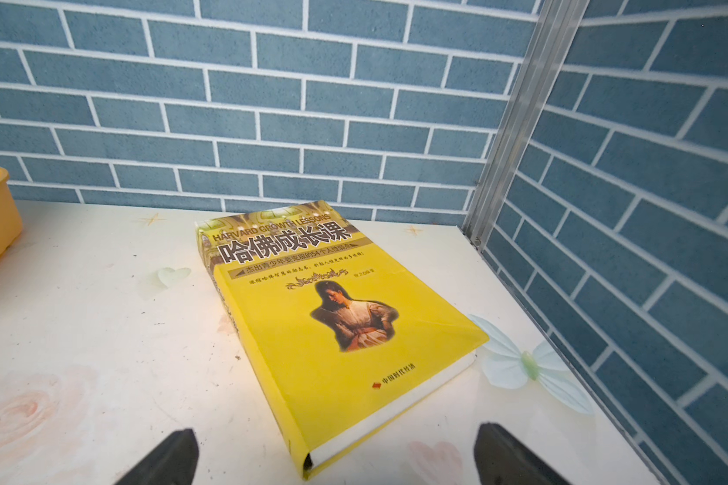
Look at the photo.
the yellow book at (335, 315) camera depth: 24 centimeters
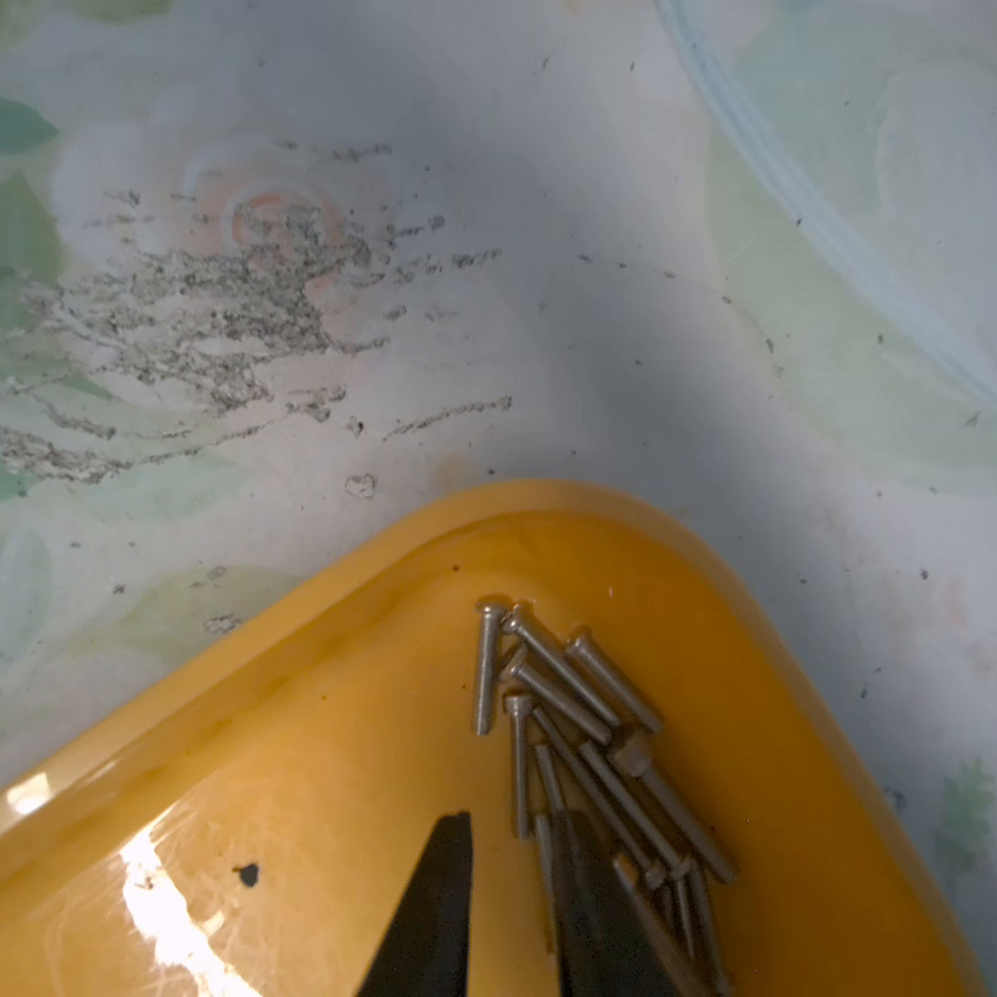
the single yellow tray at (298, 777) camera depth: 14 centimeters
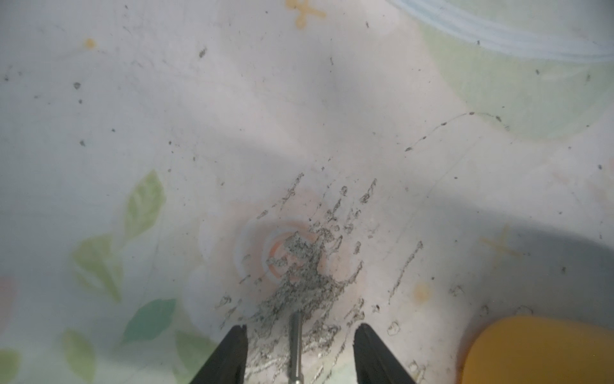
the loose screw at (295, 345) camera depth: 12 centimeters
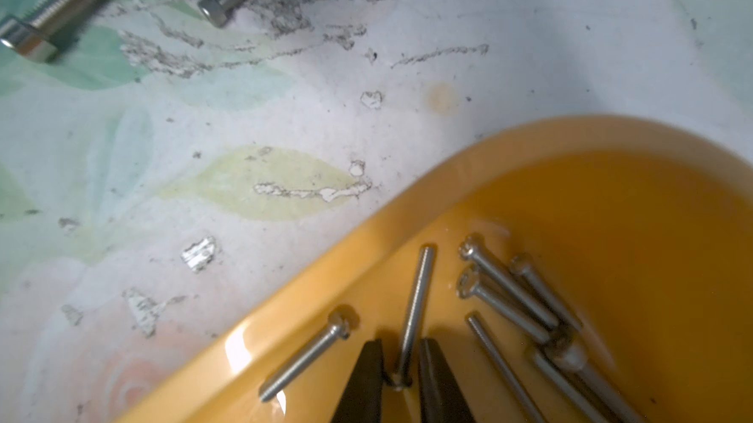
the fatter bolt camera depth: 10 centimeters
